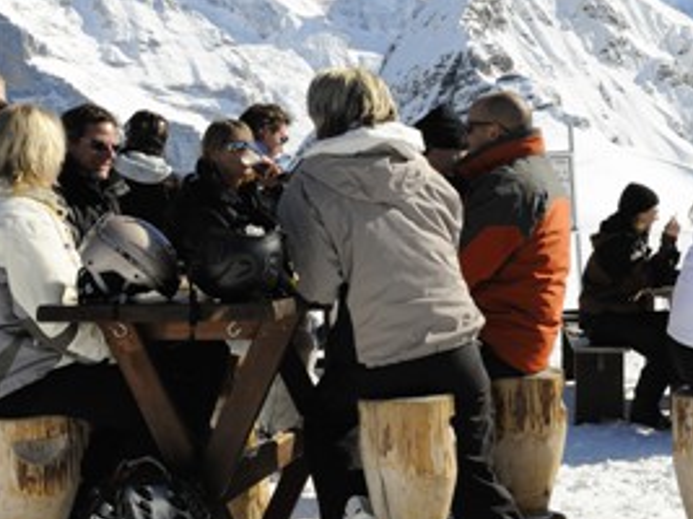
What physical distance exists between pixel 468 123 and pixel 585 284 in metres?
4.25

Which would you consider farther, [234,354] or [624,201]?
[624,201]

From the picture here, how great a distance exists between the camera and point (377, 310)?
394 centimetres

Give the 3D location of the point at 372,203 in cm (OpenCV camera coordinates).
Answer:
(7, -15, 397)

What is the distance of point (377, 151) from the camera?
13.1 feet

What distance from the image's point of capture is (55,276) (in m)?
3.94

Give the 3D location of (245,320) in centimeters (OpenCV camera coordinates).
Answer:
(-26, 16, 375)

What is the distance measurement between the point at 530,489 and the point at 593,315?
176 inches

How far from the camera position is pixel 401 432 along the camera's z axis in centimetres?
379

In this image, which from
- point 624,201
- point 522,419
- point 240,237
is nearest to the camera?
point 240,237

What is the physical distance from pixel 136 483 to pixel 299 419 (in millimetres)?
1267

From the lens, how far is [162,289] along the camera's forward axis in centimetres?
388

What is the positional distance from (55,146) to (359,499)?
133 cm

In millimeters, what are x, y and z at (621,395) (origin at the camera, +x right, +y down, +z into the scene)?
(1695, 840, 8787)

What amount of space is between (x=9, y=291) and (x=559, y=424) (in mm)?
1740

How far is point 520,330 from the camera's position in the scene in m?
4.54

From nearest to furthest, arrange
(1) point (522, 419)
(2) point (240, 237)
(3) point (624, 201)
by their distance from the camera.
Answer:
(2) point (240, 237) → (1) point (522, 419) → (3) point (624, 201)

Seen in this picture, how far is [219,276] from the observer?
372 cm

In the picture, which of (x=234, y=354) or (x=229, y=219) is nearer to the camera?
(x=229, y=219)

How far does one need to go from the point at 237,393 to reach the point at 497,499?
0.80 m

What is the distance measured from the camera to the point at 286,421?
511 cm

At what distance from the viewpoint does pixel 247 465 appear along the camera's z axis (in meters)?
4.15
